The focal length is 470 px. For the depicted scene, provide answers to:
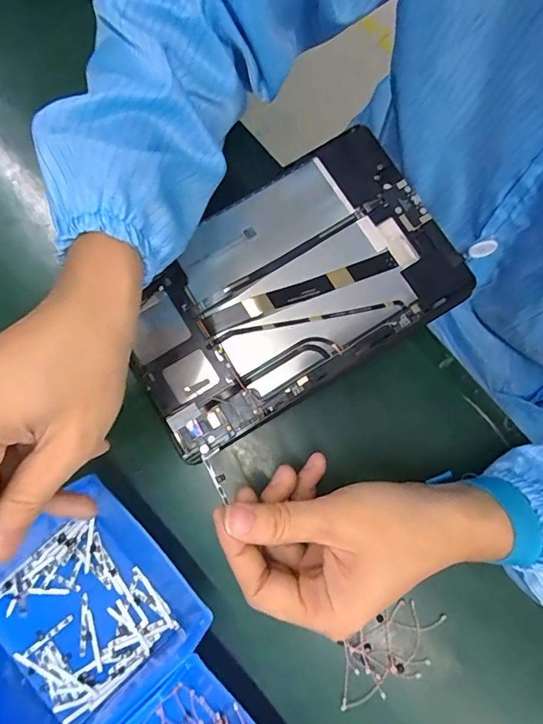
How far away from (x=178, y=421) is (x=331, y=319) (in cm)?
12.9

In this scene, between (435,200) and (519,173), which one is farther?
(435,200)

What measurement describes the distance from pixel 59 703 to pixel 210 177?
0.358 metres

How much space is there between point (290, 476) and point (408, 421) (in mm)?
135

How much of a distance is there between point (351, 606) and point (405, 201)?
0.269 meters

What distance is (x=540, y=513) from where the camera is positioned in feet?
0.850

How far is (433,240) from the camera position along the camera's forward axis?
0.337m

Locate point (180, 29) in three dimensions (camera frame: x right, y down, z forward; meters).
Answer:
(-0.054, -0.196, 0.275)

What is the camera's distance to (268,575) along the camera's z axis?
24.3 centimetres

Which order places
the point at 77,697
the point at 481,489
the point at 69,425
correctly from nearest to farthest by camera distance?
the point at 69,425 < the point at 481,489 < the point at 77,697

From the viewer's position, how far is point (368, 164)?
34.9cm

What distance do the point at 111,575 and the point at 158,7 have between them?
361 mm

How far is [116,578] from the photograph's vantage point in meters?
0.327

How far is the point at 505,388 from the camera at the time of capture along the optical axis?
0.466 meters

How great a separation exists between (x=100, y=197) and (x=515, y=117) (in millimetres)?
232

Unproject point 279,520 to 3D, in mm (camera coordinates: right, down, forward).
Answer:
(4, 82, 241)

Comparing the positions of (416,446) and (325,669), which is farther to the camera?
(416,446)

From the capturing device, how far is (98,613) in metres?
0.323

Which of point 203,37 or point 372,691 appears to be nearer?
point 203,37

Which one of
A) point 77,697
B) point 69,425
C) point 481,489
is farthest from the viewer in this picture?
point 77,697

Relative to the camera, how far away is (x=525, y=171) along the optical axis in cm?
27.6

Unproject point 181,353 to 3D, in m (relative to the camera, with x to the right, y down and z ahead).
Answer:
(-0.064, -0.006, 0.333)

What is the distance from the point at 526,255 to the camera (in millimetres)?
322
